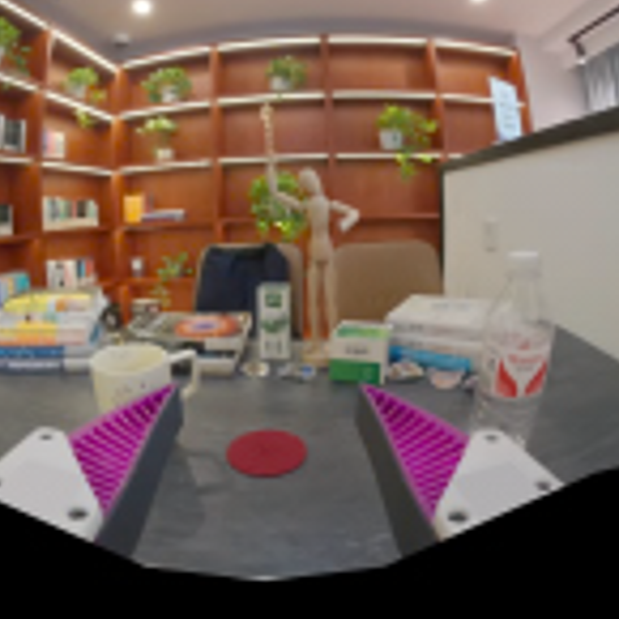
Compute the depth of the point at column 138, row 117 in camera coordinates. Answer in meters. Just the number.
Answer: 2.266
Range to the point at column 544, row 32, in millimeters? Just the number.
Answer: 1788
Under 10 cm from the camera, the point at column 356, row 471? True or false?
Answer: false
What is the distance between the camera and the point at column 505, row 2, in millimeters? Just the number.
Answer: 1546
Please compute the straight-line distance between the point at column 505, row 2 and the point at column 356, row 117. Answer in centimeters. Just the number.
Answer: 145.1
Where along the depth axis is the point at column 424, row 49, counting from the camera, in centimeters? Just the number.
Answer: 210.3
